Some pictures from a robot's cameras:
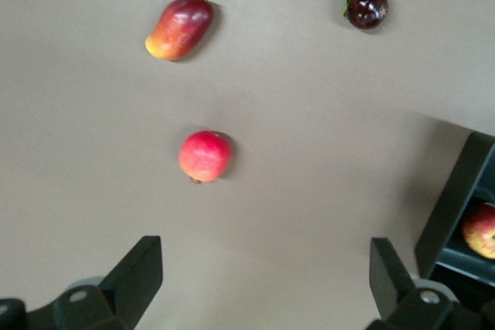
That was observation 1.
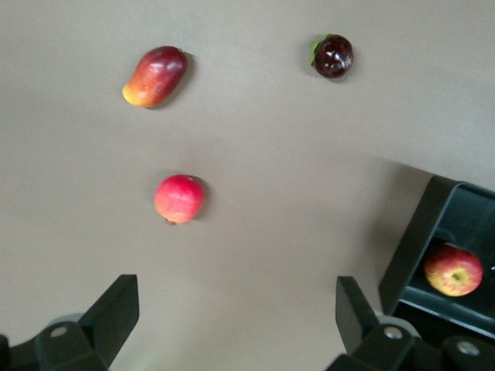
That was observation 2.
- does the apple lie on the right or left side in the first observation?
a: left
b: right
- b: right
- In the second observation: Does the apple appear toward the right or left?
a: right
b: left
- a: right
